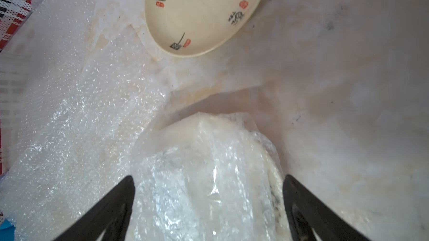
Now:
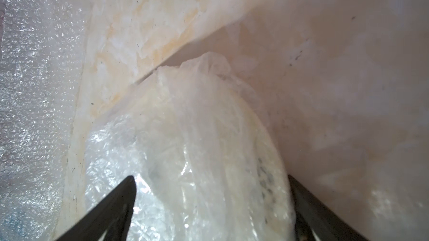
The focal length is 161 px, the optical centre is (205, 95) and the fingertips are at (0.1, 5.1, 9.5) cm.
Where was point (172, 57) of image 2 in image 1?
[203, 101]
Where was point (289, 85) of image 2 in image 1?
[291, 137]
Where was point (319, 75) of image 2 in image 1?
[310, 133]
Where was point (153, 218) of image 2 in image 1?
[189, 226]
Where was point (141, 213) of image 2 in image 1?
[180, 223]
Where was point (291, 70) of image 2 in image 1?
[293, 127]
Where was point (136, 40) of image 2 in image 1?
[171, 81]
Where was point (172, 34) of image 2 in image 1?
[204, 84]
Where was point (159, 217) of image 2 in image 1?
[194, 226]
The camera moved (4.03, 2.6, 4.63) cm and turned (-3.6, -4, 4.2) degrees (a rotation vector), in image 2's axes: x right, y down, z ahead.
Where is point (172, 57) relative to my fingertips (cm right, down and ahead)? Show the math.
Same point in image 1: (203, 101)
Lens distortion: small
Without the rotation = (203, 101) rotated by (3.6, 4, -4.2) degrees = (214, 91)
Disparity in x = 214 - 172 = 42 px
Pixels from centre = 214 - 205 = 9 px
Depth = (focal length * move right - pixels from centre * move ahead) / disparity = (161 * 4.03 - 9 * 4.63) / 42 = (648.83 - 41.67) / 42 = 607.16 / 42 = 14.5 cm
Right of the camera ≈ -3.0 cm
Down from the camera ≈ -3.2 cm
Offset = (right, down, depth) - fingertips = (-3.0, -3.2, 14.5) - (0.1, 5.1, 9.5) = (-3.1, -8.3, 5.0) cm
Between the fingers? no
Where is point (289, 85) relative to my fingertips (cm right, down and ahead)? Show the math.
Same point in image 1: (291, 137)
Lens distortion: small, but non-square pixels can throw off triangulation
Estimated depth ≈ 9.8 cm
Right of the camera = (x - centre x) * depth / focal length = (289 - 205) * 9.8 / 161 = 5.1 cm
Down from the camera = (y - centre y) * depth / focal length = (85 - 95) * 9.8 / 161 = -0.6 cm
Offset = (right, down, depth) - fingertips = (5.1, -0.6, 9.8) - (0.1, 5.1, 9.5) = (5.0, -5.7, 0.3) cm
Between the fingers? no
